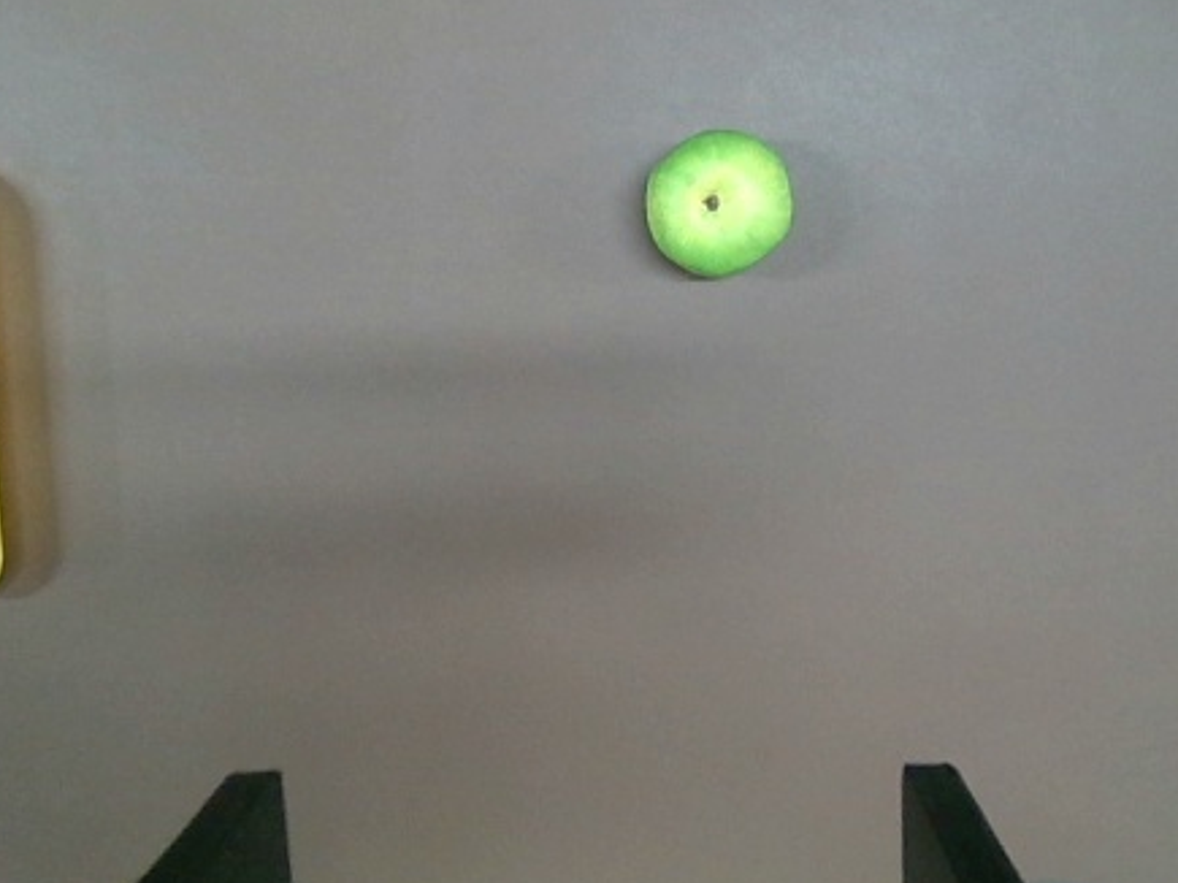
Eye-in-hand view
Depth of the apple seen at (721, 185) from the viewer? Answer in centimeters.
About 53.5 centimeters.
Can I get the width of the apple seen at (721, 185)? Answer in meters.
0.075 meters or so.
